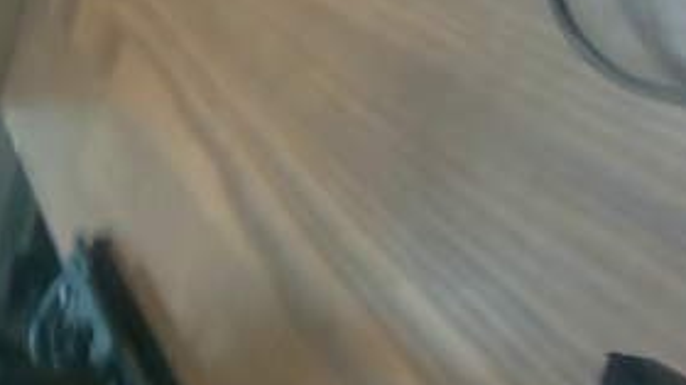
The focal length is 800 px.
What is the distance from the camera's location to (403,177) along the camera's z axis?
276 mm

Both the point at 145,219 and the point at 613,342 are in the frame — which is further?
the point at 145,219

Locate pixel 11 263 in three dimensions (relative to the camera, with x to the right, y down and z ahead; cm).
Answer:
(-96.2, 20.8, 223.5)

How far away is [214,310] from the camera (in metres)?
0.378

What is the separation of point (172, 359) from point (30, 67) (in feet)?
1.417

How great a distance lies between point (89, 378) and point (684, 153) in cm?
30.0

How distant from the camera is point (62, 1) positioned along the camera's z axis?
0.659m

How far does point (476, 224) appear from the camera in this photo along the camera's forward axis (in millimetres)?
247

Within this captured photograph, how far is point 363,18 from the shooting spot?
0.988 ft

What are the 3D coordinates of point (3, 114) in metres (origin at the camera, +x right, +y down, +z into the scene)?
(-0.359, -0.081, 0.799)

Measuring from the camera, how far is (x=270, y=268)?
1.114 feet

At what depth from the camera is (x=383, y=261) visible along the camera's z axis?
281mm

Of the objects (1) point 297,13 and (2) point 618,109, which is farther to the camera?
(1) point 297,13

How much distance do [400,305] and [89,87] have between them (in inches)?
14.85

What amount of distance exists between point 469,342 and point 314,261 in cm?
8.5

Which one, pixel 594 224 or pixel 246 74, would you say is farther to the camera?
pixel 246 74

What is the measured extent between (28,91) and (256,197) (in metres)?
0.464

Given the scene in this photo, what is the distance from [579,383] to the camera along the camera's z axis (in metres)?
0.215

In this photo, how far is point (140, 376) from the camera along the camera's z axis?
389 mm

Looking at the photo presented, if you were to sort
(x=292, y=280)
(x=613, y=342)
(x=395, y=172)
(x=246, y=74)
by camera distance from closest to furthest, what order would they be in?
1. (x=613, y=342)
2. (x=395, y=172)
3. (x=292, y=280)
4. (x=246, y=74)

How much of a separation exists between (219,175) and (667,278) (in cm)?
23.2

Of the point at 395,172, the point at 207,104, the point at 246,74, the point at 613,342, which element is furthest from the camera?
the point at 207,104

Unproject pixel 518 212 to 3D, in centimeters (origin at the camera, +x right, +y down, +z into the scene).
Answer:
(4.8, 0.5, 23.5)
